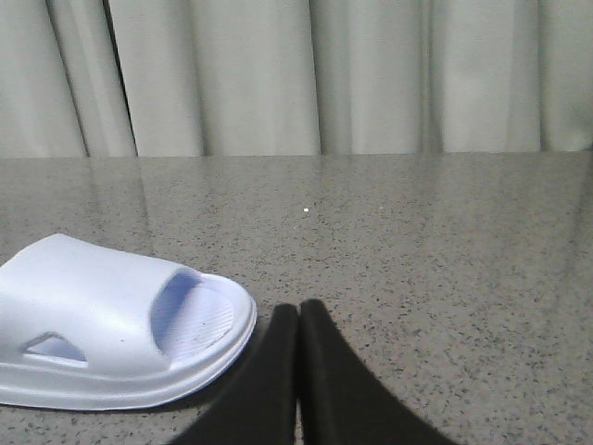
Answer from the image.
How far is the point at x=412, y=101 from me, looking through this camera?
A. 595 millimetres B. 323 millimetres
A. 595 millimetres
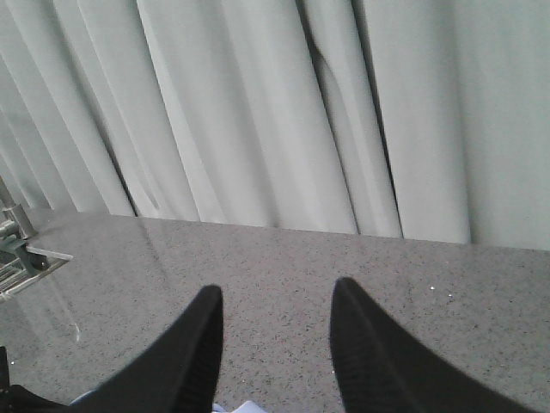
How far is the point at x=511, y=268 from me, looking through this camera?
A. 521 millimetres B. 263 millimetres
A. 521 millimetres
